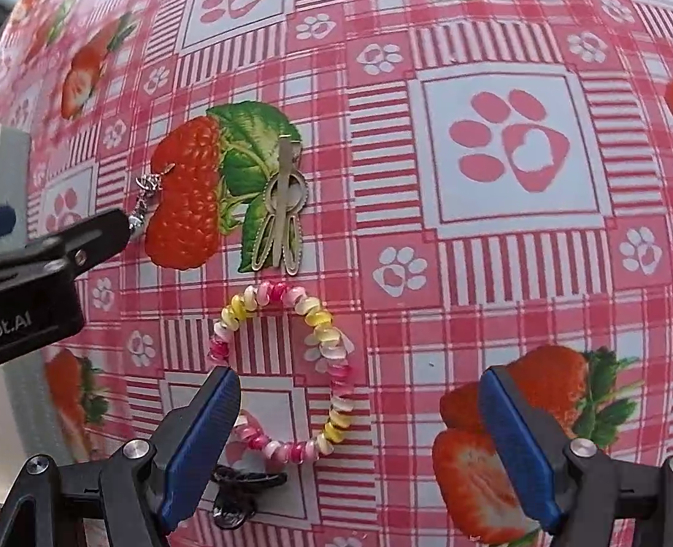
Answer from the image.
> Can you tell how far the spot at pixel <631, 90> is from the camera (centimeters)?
11.4 centimetres
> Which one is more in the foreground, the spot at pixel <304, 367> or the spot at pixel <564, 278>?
the spot at pixel <564, 278>
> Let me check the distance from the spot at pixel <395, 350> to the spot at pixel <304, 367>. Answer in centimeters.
3.7 centimetres
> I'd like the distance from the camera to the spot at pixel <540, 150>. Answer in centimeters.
12.6 centimetres
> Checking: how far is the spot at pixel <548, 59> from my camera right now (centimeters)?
12.6 centimetres
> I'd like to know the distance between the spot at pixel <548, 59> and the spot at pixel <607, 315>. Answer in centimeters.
11.1 centimetres
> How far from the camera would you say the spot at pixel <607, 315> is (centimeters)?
11.5 centimetres
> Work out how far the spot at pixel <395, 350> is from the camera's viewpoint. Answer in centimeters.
13.7 centimetres
